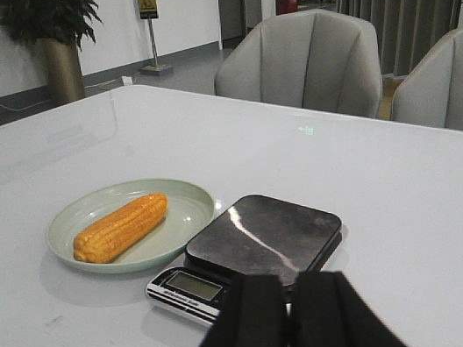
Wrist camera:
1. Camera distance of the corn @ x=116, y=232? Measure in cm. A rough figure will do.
I'd estimate 48 cm.
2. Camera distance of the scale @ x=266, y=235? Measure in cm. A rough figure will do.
I'd estimate 47 cm.
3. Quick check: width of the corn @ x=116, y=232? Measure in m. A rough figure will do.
Around 0.04 m, I'd say.
